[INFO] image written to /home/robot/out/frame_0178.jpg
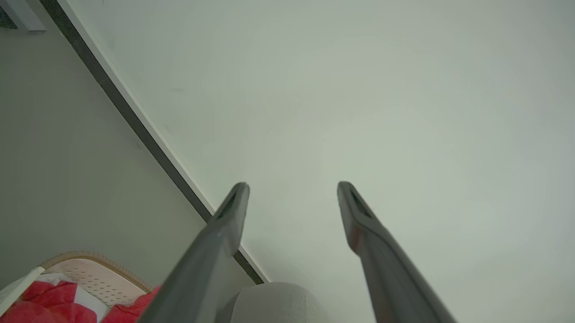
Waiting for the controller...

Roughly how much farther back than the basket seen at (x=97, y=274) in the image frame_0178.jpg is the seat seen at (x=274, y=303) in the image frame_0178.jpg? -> 0.270 m
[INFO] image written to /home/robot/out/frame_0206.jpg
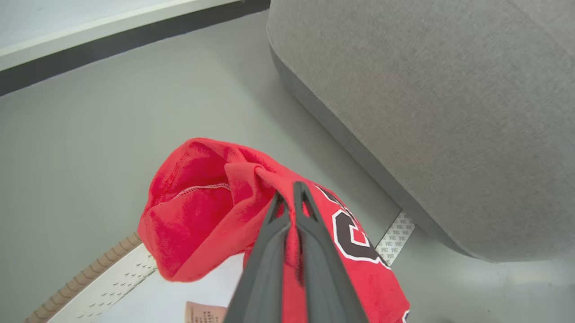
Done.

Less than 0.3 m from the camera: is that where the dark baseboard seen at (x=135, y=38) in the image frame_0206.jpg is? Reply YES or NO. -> NO
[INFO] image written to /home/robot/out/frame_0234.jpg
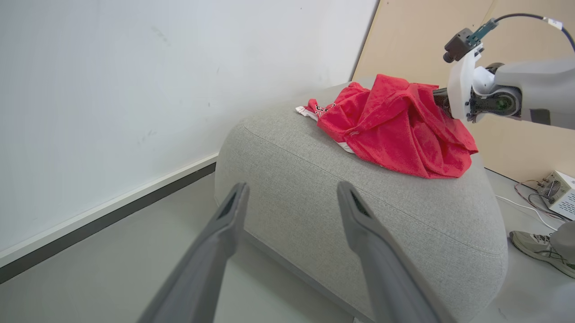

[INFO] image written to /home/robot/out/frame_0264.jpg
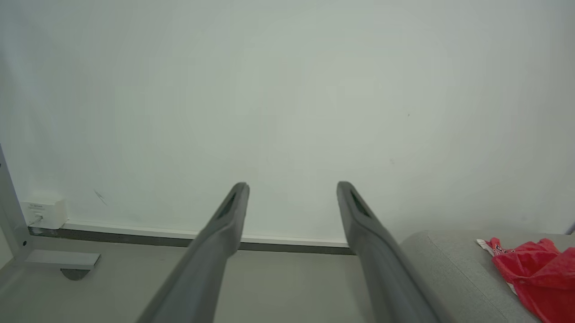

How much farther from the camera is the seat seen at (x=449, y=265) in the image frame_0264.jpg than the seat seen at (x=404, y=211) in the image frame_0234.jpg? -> 0.175 m
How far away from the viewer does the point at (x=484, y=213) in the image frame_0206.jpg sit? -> 0.273 m
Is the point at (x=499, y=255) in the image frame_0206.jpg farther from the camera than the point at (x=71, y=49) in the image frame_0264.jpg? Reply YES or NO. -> NO
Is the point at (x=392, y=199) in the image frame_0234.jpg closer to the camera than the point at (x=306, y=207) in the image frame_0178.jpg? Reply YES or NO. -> YES
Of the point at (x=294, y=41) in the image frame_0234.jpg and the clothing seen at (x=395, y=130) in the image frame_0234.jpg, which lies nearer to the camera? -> the clothing seen at (x=395, y=130) in the image frame_0234.jpg
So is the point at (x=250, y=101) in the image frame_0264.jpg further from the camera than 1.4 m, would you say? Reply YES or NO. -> NO
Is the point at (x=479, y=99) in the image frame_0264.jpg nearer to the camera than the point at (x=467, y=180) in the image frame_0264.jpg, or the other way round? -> the point at (x=479, y=99) in the image frame_0264.jpg
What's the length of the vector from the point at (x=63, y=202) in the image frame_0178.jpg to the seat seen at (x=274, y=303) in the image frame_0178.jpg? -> 0.566 m
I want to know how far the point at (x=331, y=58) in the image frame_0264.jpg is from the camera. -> 0.575 m
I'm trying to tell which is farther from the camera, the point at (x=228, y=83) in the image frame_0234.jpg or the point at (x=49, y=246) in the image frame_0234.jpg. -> the point at (x=228, y=83) in the image frame_0234.jpg
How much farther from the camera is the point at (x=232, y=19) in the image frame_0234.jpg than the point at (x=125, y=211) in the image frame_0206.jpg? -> 0.240 m
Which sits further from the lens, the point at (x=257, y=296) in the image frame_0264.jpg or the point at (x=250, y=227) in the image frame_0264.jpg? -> the point at (x=250, y=227) in the image frame_0264.jpg
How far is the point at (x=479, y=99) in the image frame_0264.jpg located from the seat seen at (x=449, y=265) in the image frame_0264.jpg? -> 0.558 m
